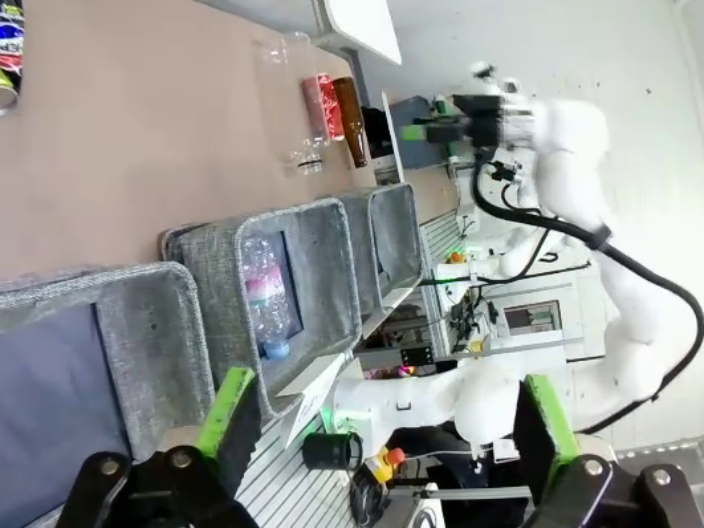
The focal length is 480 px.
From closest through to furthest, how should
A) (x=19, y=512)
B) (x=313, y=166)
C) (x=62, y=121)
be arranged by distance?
(x=19, y=512)
(x=62, y=121)
(x=313, y=166)

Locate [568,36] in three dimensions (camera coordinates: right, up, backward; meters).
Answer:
(1.344, 1.445, -2.574)

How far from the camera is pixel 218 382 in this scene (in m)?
0.481

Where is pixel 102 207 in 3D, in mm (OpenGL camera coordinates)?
(-245, 57, -426)

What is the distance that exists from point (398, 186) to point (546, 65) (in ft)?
7.287

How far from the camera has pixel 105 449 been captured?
377 millimetres

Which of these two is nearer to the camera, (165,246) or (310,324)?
(165,246)

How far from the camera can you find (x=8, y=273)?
32.2cm

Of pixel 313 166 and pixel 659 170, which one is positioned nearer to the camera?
pixel 313 166

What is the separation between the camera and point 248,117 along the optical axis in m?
0.708

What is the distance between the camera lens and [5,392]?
0.999ft

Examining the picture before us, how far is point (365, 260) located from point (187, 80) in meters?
0.409

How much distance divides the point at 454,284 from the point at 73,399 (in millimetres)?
1888

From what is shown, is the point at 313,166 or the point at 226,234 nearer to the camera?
the point at 226,234

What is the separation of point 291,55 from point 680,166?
8.833 feet

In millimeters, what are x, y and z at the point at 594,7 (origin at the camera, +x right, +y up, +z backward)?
(1512, 1639, -2458)

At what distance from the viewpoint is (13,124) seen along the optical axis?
33.4cm

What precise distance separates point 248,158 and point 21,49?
0.405 metres

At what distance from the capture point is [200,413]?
394 mm

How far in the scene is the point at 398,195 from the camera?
110.8 centimetres

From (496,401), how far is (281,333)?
0.457m

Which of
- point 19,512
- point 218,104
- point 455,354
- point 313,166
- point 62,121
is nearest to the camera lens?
point 19,512

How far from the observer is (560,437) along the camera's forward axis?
0.103m
